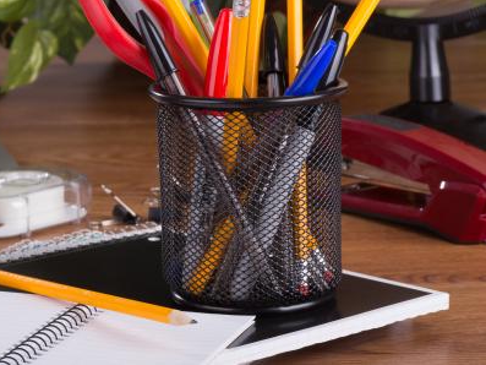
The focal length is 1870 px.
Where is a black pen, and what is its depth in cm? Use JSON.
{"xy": [203, 142], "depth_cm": 87.9}
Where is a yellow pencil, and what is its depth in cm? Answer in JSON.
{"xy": [78, 295], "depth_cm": 87.2}
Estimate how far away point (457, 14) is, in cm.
122.7
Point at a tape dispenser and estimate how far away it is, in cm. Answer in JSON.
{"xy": [12, 203], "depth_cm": 108.5}
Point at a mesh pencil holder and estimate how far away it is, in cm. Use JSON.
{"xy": [250, 201], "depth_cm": 87.6}
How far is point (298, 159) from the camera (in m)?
0.882
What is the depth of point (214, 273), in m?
0.885
